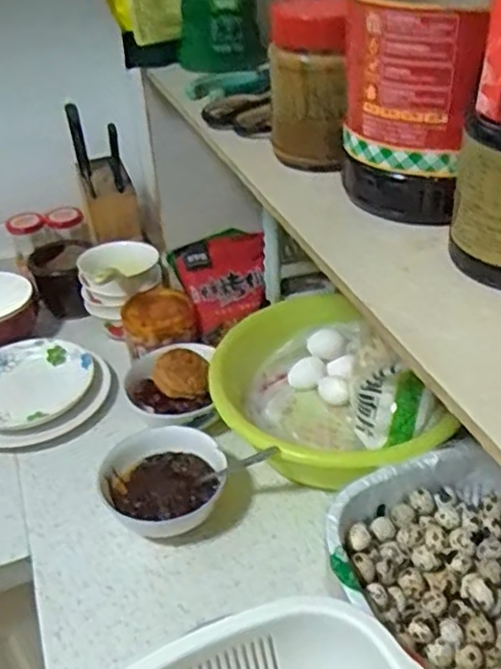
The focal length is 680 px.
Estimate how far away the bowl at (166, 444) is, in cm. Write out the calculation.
Endpoints: (96, 482), (226, 482)
Actual size ~ 14.5 cm
Apparent size = 226 - 96 = 130 px
Depth = focal length * actual size / apparent size = 680 * 14.5 / 130 = 75.8 cm
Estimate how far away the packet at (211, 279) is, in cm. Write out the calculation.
Endpoints: (174, 249), (216, 344)
Actual size ~ 14.7 cm
Apparent size = sqrt((216 - 174)**2 + (344 - 249)**2) = 104 px
Depth = focal length * actual size / apparent size = 680 * 14.7 / 104 = 96.1 cm
